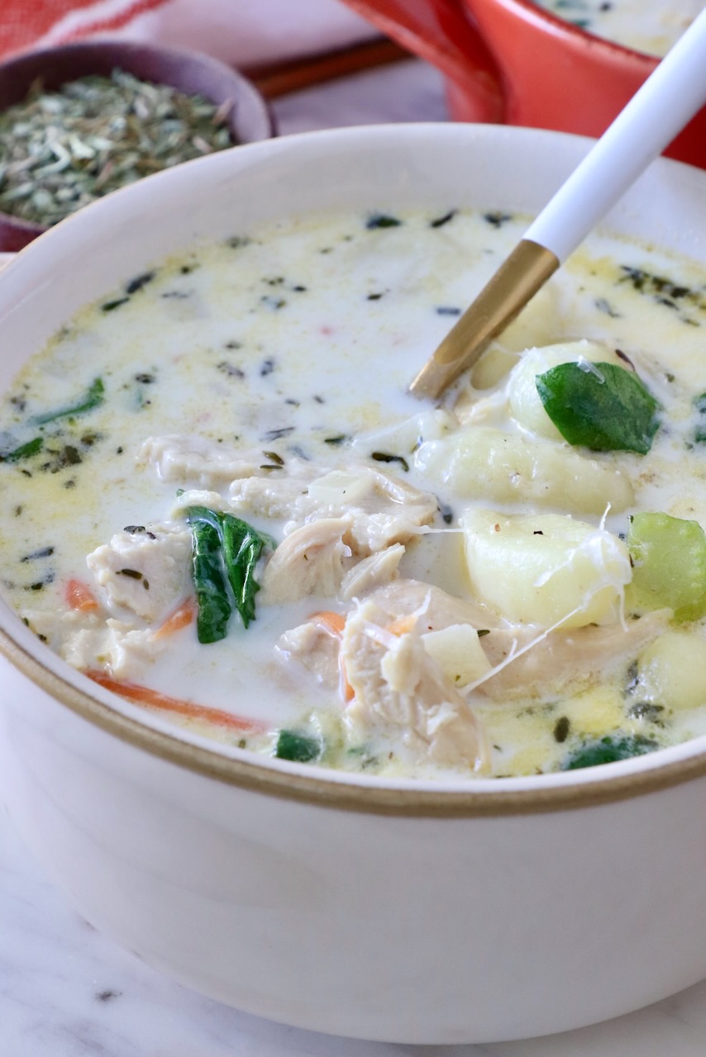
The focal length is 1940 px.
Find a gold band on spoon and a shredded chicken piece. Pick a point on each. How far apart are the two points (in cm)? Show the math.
Gold band on spoon: at (486, 317), depth: about 31.5 cm
Shredded chicken piece: at (340, 498), depth: about 28.5 cm
Offset in the image plane: about 3.8 cm
Depth offset = 31.5 - 28.5 = 3.0 cm
Total distance = sqrt(offset in the image plane^2 + depth offset^2) = sqrt(3.8^2 + 3.0^2) = 4.8 cm
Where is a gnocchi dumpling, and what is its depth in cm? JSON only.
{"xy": [523, 471], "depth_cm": 28.7}
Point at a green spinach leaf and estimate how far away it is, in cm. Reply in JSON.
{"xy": [223, 566], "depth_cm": 27.4}
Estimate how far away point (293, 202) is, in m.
0.344
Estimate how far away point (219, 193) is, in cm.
33.5
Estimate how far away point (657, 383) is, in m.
0.312
